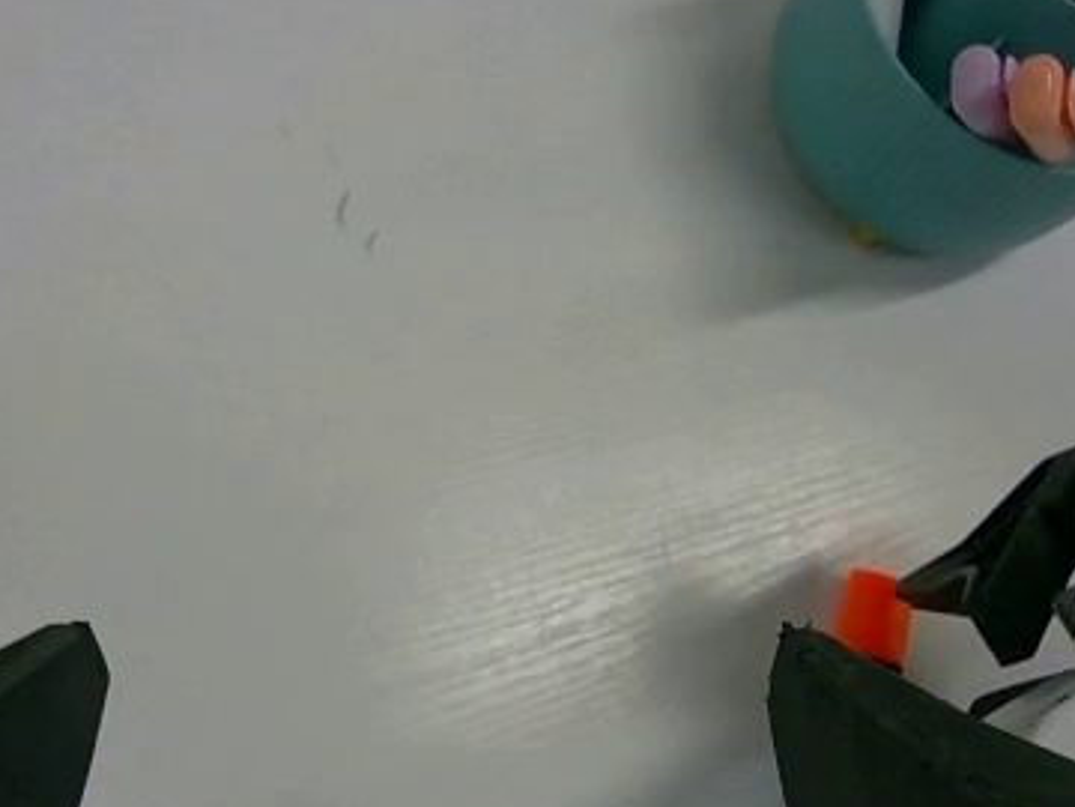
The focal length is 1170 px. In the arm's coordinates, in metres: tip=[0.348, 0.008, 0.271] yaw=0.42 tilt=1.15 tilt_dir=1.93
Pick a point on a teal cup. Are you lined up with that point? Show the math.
Teal cup: pixel (873, 135)
Going straight down, the gripper lands at: (351, 772)
Gap right in the image ≈ 0.179 m
Gap up in the image ≈ 0.219 m
Image right, in the arm's axes = (cos(yaw), sin(yaw)) = (cos(0.42), sin(0.42)) = (0.913, 0.408)
Image up, in the arm's axes = (-sin(yaw), cos(yaw)) = (-0.408, 0.913)
Move = gap right × image right + gap up × image up = 0.179 × (0.913, 0.408) + 0.219 × (-0.408, 0.913) = (0.074, 0.273) m
Target = tip + move = (0.348, 0.008) + (0.074, 0.273) = (0.422, 0.281) m
Distance to move = √(0.074² + 0.273²) = 0.283 m
Lined up (within 0.02 m)? 0.283 ≥ 0.02, so no
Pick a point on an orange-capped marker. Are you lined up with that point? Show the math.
Orange-capped marker: pixel (873, 620)
Going straight down, the gripper lands at: (351, 772)
Gap right in the image ≈ 0.188 m
Gap up in the image ≈ 0.054 m
Image right, in the arm's axes = (cos(yaw), sin(yaw)) = (cos(0.42), sin(0.42)) = (0.913, 0.408)
Image up, in the arm's axes = (-sin(yaw), cos(yaw)) = (-0.408, 0.913)
Move = gap right × image right + gap up × image up = 0.188 × (0.913, 0.408) + 0.054 × (-0.408, 0.913) = (0.150, 0.126) m
Target = tip + move = (0.348, 0.008) + (0.150, 0.126) = (0.498, 0.134) m
Distance to move = √(0.150² + 0.126²) = 0.196 m
Lined up (within 0.02 m)? 0.196 ≥ 0.02, so no
